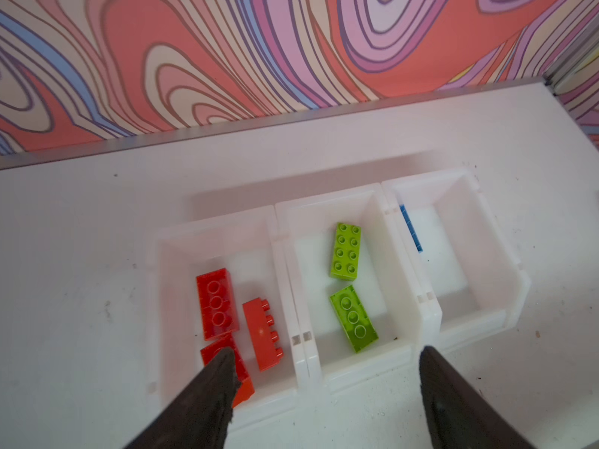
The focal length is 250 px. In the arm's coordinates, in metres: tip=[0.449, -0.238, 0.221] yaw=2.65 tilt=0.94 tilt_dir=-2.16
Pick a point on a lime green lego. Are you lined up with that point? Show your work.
Lime green lego: pixel (351, 312)
Going straight down, the gripper lands at: (305, 360)
Error right in the image ≈ 0.055 m
Error up in the image ≈ 0.045 m
Image right, in the arm's axes = (cos(yaw), sin(yaw)) = (cos(2.65), sin(2.65)) = (-0.882, 0.472)
Image up, in the arm's axes = (-sin(yaw), cos(yaw)) = (-0.472, -0.882)
Move = error right × image right + error up × image up = 0.055 × (-0.882, 0.472) + 0.045 × (-0.472, -0.882) = (-0.070, -0.014) m
Target = tip + move = (0.449, -0.238) + (-0.070, -0.014) = (0.379, -0.252) m
Distance to move = √((-0.070)² + (-0.014)²) = 0.071 m
Lined up (within 0.02 m)? 0.071 ≥ 0.02, so no
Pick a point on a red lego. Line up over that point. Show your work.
Red lego: pixel (264, 339)
Going straight down, the gripper lands at: (305, 360)
Error right in the image ≈ -0.038 m
Error up in the image ≈ 0.018 m
Image right, in the arm's axes = (cos(yaw), sin(yaw)) = (cos(2.65), sin(2.65)) = (-0.882, 0.472)
Image up, in the arm's axes = (-sin(yaw), cos(yaw)) = (-0.472, -0.882)
Move = error right × image right + error up × image up = -0.038 × (-0.882, 0.472) + 0.018 × (-0.472, -0.882) = (0.025, -0.034) m
Target = tip + move = (0.449, -0.238) + (0.025, -0.034) = (0.474, -0.272) m
Distance to move = √(0.025² + (-0.034)²) = 0.042 m
Lined up already (within 0.02 m)? 0.042 ≥ 0.02, so no
